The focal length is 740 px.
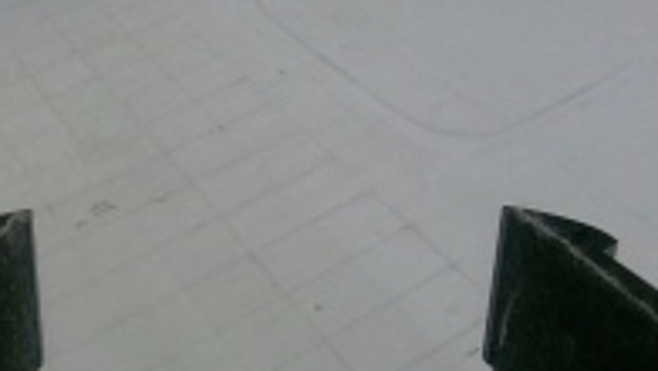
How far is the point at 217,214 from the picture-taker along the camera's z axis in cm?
24.3

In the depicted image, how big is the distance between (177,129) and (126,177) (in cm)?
2.9

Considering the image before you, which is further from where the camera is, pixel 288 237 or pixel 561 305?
pixel 288 237

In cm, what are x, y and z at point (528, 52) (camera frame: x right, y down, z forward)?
(7.5, -5.1, 30.8)

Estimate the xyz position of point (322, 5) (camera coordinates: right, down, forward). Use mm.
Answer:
(-5, -79, 334)

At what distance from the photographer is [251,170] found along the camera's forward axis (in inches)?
10.17

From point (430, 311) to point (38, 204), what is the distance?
0.136 m

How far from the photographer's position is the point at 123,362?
0.660ft

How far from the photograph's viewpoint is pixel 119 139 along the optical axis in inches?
10.59

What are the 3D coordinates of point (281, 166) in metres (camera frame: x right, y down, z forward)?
(-0.018, -0.006, 0.260)

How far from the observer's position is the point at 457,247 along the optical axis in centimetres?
23.6

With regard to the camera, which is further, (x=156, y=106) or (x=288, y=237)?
(x=156, y=106)

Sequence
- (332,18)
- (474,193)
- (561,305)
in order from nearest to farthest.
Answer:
(561,305), (474,193), (332,18)

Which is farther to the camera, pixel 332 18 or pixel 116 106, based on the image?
pixel 332 18

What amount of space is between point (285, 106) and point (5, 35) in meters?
0.140

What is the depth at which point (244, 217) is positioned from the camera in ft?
0.796

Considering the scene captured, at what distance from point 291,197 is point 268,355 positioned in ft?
0.206

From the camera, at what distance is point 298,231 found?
23.9cm

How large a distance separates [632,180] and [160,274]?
15.5cm

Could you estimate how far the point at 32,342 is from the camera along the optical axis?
10.1cm

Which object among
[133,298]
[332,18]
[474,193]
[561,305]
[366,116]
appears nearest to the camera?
[561,305]

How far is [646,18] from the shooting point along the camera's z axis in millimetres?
324

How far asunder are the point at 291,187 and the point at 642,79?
5.42 inches
